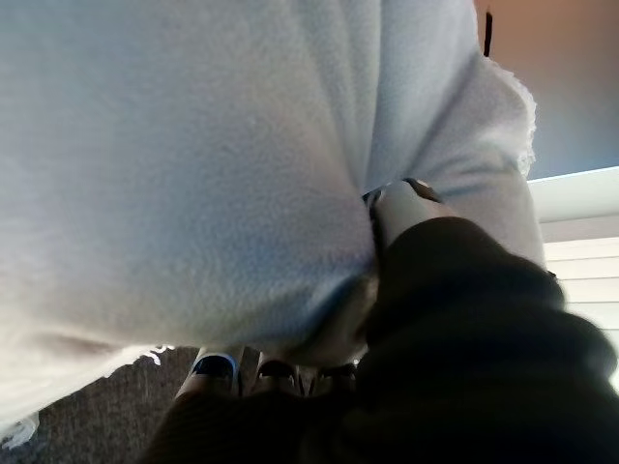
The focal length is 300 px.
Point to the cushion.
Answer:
(184,163)

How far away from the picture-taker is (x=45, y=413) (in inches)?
10.57
